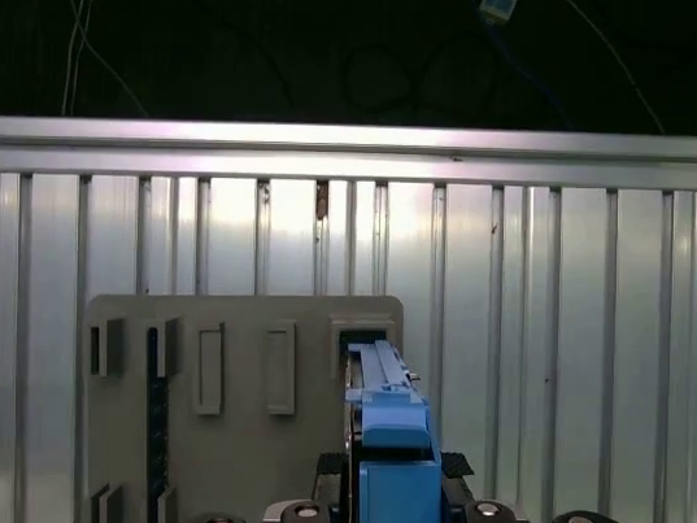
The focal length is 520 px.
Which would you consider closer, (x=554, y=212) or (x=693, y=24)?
(x=554, y=212)

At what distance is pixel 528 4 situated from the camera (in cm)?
120.4

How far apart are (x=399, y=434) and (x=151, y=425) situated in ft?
0.769

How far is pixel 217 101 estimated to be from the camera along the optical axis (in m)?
1.200

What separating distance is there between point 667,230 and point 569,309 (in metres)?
0.090

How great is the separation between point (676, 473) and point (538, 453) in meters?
0.100

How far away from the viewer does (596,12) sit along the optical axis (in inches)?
47.60

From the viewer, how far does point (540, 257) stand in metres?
0.352

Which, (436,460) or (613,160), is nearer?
(436,460)

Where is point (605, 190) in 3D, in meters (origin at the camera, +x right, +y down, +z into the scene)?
(0.178, -0.049, 0.353)

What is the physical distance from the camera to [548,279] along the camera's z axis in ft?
1.159

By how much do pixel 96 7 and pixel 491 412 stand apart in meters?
1.288

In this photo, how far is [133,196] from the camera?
0.349 meters

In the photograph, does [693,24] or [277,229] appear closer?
[277,229]

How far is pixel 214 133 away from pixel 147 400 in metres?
0.178

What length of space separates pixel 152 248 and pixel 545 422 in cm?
29.4

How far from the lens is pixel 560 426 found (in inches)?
13.72

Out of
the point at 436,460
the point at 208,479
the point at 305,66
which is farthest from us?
the point at 305,66

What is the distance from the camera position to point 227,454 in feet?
1.097

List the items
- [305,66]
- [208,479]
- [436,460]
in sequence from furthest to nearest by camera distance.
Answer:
[305,66], [208,479], [436,460]

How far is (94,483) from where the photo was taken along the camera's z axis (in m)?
0.333

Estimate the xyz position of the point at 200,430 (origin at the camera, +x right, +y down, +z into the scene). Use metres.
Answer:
(-0.097, 0.111, 0.335)

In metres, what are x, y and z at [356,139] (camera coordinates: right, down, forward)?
(0.005, -0.082, 0.350)
